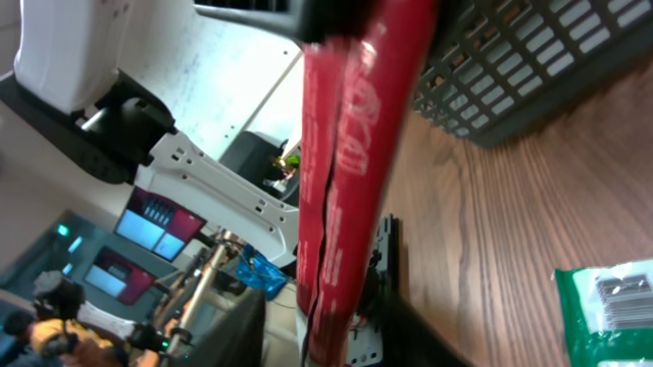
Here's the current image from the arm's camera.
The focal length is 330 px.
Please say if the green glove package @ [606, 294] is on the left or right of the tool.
Right.

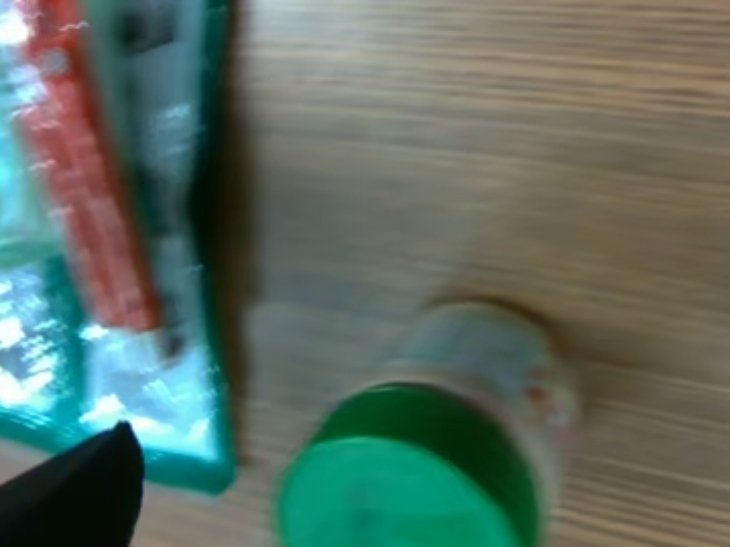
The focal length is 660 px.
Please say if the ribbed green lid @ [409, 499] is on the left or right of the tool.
Left.

